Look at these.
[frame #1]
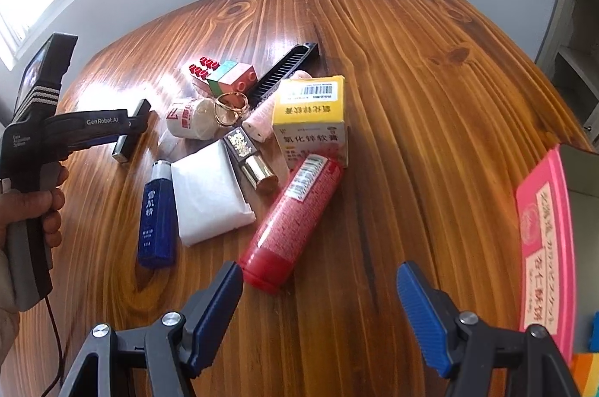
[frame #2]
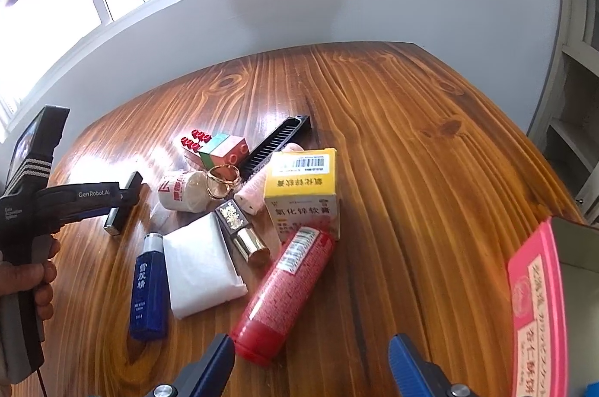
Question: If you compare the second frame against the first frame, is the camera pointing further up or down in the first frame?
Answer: down

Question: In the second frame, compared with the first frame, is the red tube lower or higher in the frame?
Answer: lower

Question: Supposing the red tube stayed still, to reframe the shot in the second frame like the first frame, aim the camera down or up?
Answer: down

